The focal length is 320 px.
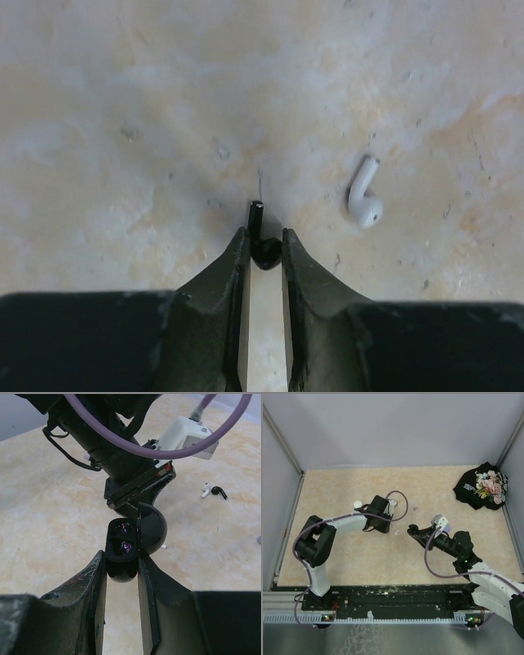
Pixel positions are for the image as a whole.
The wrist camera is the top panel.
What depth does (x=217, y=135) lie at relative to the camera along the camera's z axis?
0.137 m

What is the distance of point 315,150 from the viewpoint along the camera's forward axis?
143 millimetres

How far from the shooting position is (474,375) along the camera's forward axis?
0.095 ft

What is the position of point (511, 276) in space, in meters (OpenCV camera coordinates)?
(0.138, 0.045, 0.178)

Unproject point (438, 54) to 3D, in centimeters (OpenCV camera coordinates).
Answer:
(7.4, -6.1, 13.6)

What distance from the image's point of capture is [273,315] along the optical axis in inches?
6.64

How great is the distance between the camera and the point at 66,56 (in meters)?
0.121

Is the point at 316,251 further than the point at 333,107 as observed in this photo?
Yes

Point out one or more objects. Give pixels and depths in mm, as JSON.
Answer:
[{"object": "white earbud", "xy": [362, 196], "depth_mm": 147}, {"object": "black earbud", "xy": [262, 245], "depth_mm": 151}]

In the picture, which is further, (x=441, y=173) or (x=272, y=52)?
(x=441, y=173)

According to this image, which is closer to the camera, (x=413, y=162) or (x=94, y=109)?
(x=94, y=109)

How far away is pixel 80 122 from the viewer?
0.129 m

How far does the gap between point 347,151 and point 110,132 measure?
10.2cm

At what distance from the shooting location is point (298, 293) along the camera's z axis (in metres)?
0.078

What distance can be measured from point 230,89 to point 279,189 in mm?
48

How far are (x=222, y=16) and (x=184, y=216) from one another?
0.085 meters

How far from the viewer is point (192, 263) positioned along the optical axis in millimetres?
154

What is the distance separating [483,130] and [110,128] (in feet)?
0.550
